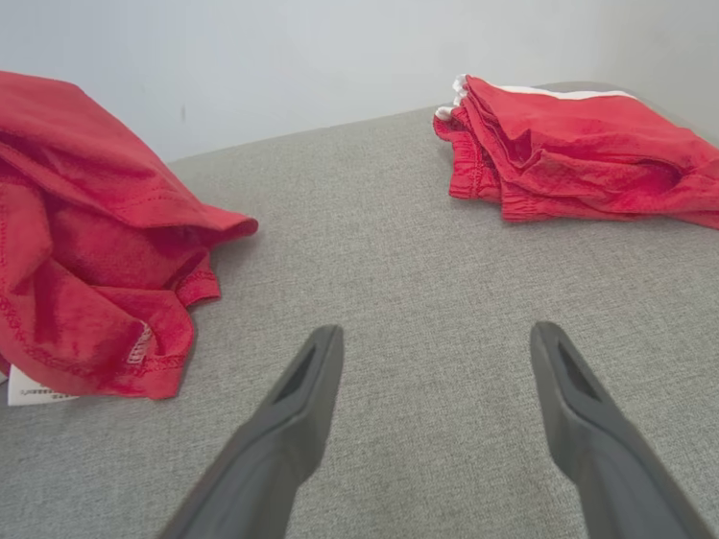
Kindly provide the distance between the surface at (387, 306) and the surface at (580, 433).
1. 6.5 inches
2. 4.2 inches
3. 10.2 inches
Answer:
1
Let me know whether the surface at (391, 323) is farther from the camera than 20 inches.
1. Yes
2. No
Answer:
2
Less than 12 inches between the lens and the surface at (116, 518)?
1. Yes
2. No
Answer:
1
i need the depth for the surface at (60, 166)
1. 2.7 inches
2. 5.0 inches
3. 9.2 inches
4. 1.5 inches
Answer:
3
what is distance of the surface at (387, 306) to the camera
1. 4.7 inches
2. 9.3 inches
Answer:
2
